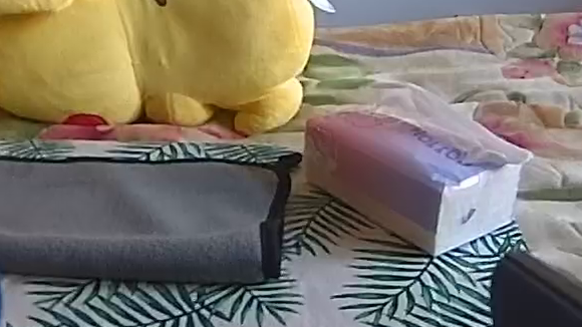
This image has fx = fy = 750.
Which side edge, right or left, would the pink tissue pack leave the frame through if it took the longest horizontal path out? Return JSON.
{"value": "left"}
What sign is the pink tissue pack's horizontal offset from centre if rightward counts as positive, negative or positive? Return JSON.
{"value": "positive"}
